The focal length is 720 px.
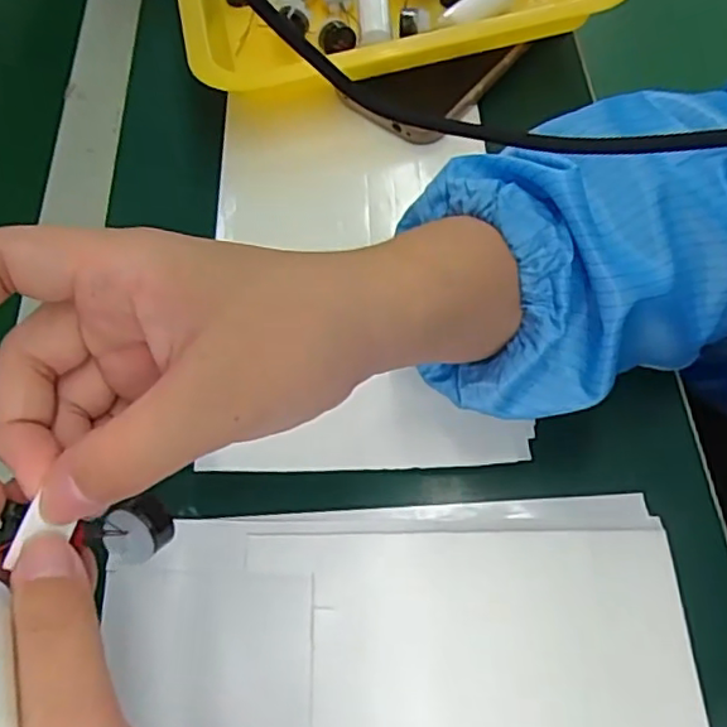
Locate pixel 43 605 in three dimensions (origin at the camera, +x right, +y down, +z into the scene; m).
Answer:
(-0.087, 0.065, 0.199)

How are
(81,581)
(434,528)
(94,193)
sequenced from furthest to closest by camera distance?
(94,193)
(434,528)
(81,581)

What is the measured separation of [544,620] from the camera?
1.014ft

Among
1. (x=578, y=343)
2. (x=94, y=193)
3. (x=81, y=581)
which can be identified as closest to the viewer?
(x=81, y=581)

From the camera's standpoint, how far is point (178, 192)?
477 mm

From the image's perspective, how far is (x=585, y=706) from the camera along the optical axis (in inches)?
11.71

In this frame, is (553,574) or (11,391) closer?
(11,391)

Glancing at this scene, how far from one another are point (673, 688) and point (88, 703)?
223 millimetres

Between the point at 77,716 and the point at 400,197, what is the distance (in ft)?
0.979

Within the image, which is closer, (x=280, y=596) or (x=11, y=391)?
(x=11, y=391)

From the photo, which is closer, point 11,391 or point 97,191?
point 11,391

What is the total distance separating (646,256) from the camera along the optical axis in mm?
274

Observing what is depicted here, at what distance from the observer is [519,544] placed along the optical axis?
318 millimetres

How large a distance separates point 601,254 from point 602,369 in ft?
0.146

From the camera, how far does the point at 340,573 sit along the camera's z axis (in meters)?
0.318

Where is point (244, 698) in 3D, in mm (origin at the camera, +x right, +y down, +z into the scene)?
(-47, 131, 297)

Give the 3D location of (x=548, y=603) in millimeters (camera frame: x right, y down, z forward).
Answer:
(76, 98, 311)

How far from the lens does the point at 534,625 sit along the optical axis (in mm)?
309

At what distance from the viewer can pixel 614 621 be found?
0.307 meters

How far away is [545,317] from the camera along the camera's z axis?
26.6cm

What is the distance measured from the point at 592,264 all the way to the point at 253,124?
0.714ft

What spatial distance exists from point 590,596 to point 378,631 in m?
0.089

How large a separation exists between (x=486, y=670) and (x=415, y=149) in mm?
269
